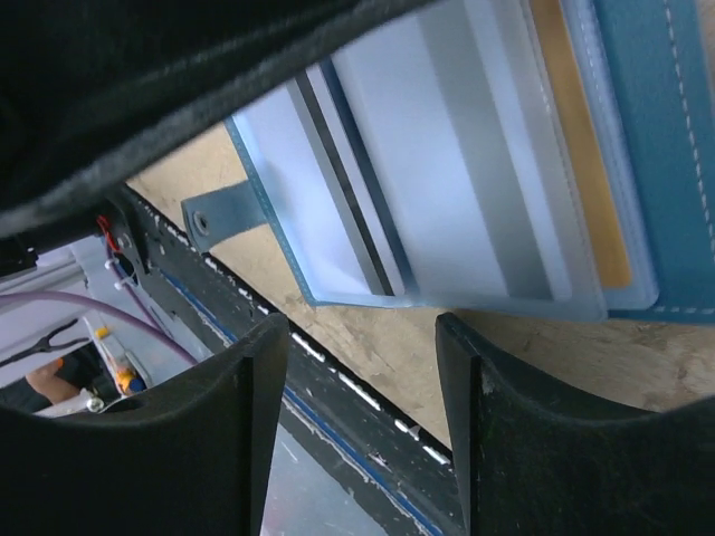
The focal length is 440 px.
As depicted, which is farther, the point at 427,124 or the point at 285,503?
the point at 285,503

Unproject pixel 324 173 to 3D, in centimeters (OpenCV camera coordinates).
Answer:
(-1.3, -3.3, 14.6)

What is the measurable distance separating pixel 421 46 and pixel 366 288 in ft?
0.276

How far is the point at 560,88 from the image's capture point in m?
0.087

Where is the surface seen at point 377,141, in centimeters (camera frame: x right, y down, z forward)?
(0.3, -3.8, 12.4)

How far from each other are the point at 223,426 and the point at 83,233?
40.3 cm

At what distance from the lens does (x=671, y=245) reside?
0.291ft

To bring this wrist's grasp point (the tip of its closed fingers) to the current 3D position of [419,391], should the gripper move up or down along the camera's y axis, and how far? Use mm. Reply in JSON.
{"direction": "down", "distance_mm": 34}

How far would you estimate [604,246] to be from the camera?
96 mm

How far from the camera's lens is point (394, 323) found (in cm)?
17.6

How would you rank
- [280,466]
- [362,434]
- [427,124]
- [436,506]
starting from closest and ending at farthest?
[427,124] < [436,506] < [362,434] < [280,466]

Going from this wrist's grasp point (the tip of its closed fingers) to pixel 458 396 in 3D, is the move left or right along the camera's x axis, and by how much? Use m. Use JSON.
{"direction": "right", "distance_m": 0.025}

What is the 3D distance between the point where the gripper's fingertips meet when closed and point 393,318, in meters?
0.028

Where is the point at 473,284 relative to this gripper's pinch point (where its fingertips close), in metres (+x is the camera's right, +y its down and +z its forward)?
(0.032, -0.013, -0.024)

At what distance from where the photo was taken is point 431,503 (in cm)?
21.6

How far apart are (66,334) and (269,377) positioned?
1074 mm

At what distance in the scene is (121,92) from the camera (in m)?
0.047

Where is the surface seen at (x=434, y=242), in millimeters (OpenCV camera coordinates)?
(20, -9, 128)

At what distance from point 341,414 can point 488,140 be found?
18.9cm

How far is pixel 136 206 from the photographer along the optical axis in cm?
34.7

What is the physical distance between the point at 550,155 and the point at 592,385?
0.068 m

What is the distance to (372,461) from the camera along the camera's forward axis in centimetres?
24.5

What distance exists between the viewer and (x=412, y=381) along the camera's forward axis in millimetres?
186

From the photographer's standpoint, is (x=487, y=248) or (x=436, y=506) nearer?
(x=487, y=248)

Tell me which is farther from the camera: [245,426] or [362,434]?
[362,434]

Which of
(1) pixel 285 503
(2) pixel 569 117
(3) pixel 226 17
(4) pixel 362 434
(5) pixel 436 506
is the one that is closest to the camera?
(3) pixel 226 17

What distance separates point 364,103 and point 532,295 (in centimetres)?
6.9
